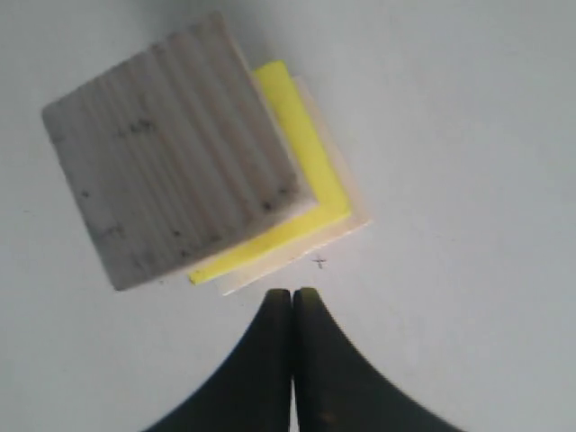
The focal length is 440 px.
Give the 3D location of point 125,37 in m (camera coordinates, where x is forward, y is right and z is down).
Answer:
(0.306, -0.110, -0.111)

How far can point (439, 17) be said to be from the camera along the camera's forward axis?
27.7 centimetres

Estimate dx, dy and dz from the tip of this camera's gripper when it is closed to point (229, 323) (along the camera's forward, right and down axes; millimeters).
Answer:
(168, -38, 47)

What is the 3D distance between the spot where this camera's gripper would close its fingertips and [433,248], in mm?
177

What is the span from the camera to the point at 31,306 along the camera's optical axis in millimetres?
307

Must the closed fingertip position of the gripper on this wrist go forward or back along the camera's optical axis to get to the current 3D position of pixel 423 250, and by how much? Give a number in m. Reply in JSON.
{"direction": "forward", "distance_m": 0.154}

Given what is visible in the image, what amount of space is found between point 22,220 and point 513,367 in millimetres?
331

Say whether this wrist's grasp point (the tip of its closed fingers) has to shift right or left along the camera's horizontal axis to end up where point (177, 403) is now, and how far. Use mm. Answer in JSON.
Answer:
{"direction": "left", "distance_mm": 72}

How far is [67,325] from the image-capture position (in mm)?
303

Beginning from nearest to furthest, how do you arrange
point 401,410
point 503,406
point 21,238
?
1. point 401,410
2. point 503,406
3. point 21,238

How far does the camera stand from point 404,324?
27.4cm

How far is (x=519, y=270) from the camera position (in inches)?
10.50

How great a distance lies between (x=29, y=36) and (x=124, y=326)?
0.21m

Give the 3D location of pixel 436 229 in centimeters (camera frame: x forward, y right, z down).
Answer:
(27.4, 9.2, 1.8)

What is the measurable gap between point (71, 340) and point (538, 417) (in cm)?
29.8

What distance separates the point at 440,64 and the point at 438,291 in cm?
14.0

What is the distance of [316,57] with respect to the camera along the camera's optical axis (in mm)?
287

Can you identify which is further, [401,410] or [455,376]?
[455,376]

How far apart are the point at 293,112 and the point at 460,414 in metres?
0.22

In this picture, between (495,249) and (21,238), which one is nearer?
(495,249)

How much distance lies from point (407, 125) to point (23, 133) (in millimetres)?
261

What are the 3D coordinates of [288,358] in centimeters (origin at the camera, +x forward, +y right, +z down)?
(9.4, 0.0, 3.4)

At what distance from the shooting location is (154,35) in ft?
0.99

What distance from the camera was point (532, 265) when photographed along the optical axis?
0.873 feet

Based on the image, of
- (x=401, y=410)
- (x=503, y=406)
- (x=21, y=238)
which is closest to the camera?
(x=401, y=410)

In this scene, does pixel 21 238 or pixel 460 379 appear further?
pixel 21 238

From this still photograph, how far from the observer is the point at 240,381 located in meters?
0.07
